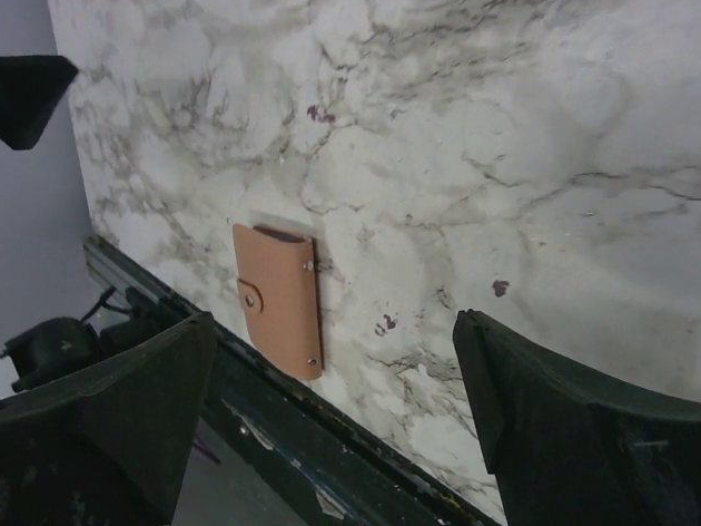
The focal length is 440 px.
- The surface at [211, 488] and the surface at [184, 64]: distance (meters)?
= 0.52
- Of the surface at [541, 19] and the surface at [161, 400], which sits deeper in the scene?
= surface at [541, 19]
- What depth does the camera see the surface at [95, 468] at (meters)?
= 0.08
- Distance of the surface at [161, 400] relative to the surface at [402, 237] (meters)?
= 0.16
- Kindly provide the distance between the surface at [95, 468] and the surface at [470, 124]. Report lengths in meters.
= 0.19
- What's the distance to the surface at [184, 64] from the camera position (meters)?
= 0.36
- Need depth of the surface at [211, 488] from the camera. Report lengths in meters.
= 0.58
